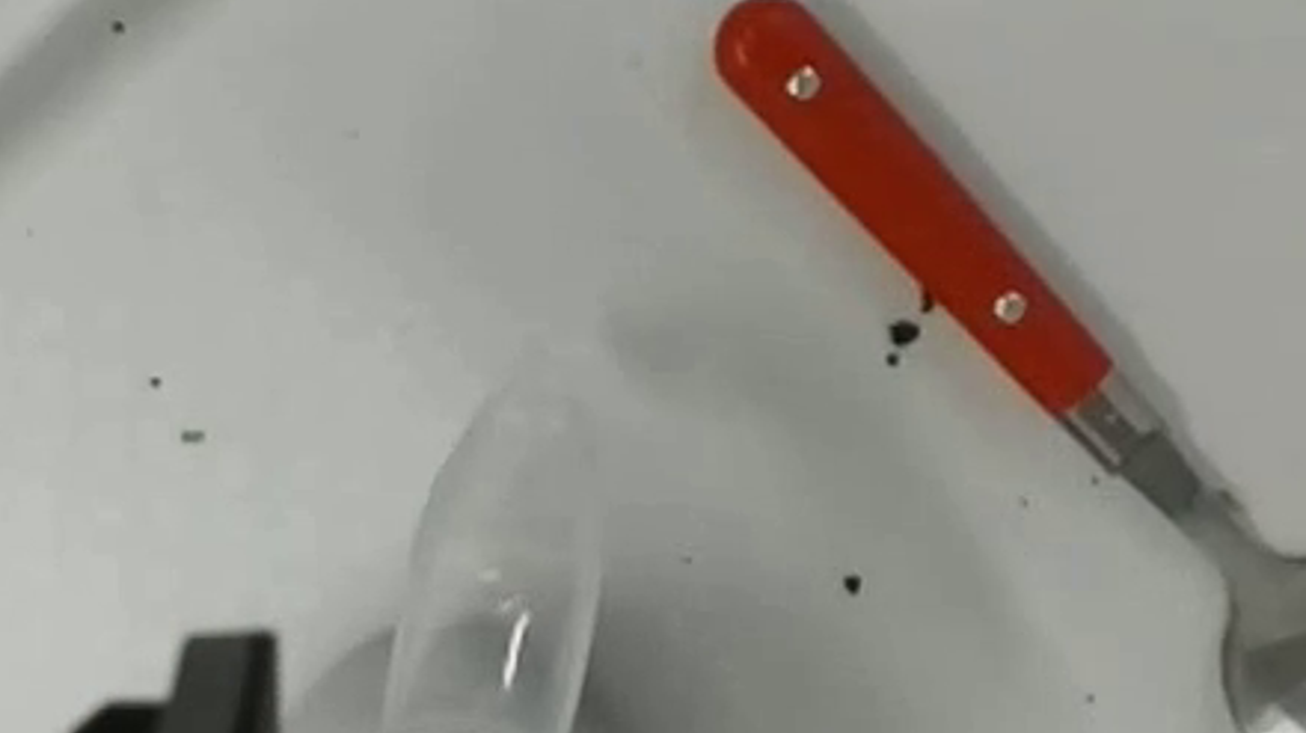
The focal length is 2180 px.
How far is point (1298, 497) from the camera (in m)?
0.37
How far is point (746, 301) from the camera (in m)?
0.37
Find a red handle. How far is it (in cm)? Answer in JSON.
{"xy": [791, 75], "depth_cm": 35.2}
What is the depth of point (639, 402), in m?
0.38
